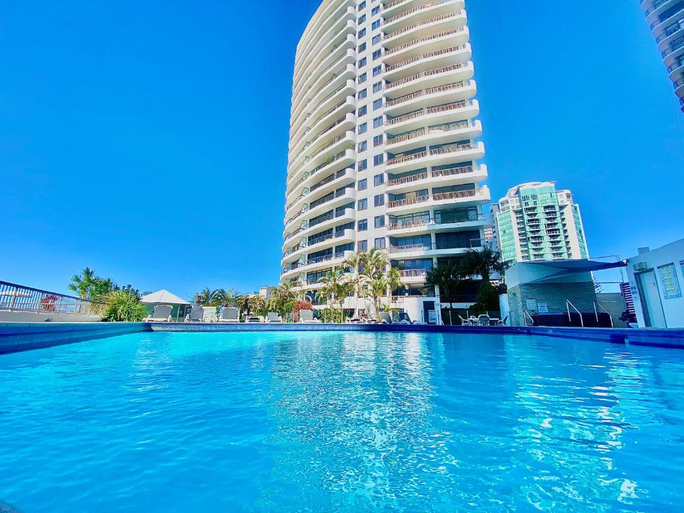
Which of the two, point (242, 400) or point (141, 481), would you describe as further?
point (242, 400)

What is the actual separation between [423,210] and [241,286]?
27.5 metres

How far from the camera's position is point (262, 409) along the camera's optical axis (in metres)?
3.44

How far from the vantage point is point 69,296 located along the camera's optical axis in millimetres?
11734

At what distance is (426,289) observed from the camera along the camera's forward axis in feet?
85.2

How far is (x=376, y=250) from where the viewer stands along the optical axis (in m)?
28.0

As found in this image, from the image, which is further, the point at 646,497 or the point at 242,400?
the point at 242,400

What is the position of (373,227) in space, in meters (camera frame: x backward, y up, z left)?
(-29.83, 3.07, -3.28)

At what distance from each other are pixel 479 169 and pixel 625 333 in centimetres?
1992

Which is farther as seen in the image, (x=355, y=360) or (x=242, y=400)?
(x=355, y=360)

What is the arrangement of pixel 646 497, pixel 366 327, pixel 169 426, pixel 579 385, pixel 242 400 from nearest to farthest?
pixel 646 497 < pixel 169 426 < pixel 242 400 < pixel 579 385 < pixel 366 327

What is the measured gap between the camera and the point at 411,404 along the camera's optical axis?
142 inches

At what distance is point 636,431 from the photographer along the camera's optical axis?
8.91ft

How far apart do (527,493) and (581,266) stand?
15951 mm

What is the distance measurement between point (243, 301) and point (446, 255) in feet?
81.1

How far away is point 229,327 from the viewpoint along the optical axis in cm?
1705

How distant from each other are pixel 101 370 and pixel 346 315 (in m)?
23.7

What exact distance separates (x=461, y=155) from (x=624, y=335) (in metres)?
20.7

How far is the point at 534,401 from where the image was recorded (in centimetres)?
374

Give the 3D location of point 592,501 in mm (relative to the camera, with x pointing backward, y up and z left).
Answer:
(-1675, -1450, -1482)

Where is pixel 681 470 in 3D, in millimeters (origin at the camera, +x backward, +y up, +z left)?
(-2027, -1535, -2436)

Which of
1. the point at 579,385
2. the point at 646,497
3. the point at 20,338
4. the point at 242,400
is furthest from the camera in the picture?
the point at 20,338

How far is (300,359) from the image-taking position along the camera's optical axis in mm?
7391
